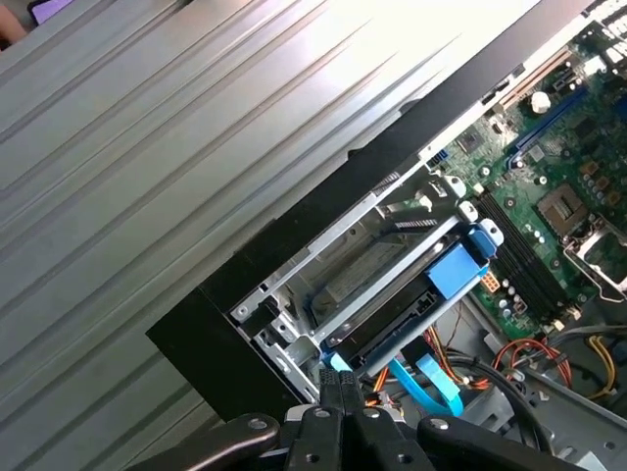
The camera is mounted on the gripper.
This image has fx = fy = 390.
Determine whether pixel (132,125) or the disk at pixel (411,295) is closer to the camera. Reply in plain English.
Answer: Between the disk at pixel (411,295) and pixel (132,125), the nearer to the camera turns out to be the disk at pixel (411,295).
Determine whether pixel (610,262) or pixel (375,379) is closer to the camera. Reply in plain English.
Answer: Between pixel (375,379) and pixel (610,262), the nearer to the camera turns out to be pixel (375,379).
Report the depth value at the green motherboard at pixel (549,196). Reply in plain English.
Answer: Measured from the camera, the green motherboard at pixel (549,196) is 0.372 meters away.
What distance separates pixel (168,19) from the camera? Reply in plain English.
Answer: The camera sees pixel (168,19) at a depth of 0.353 meters.
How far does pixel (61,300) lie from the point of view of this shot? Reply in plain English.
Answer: Measured from the camera, pixel (61,300) is 0.351 meters away.
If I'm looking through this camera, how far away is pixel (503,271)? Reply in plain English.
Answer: The camera sees pixel (503,271) at a depth of 0.367 meters.
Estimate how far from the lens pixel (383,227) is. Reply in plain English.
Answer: The camera is separated from pixel (383,227) by 0.372 meters.
